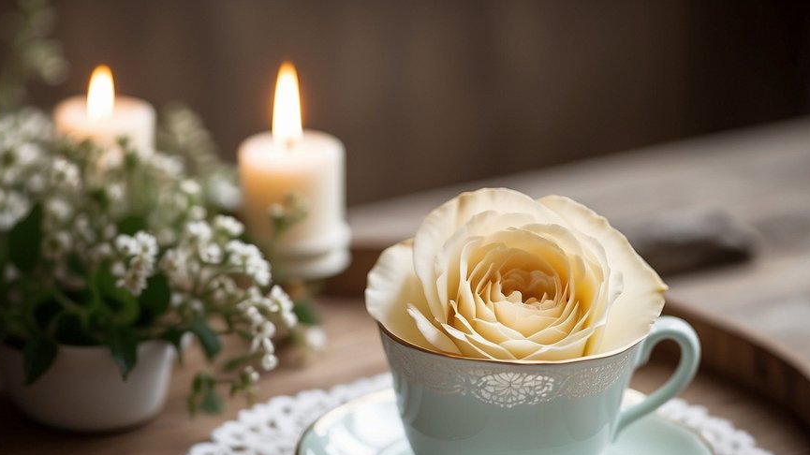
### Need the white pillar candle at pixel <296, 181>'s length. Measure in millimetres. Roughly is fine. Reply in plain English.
Somewhere around 96 millimeters.

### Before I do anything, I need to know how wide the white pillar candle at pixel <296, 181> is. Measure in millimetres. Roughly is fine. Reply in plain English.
I'd put it at 45 millimeters.

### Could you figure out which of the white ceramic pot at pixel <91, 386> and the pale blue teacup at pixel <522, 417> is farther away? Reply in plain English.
I'd go with the white ceramic pot.

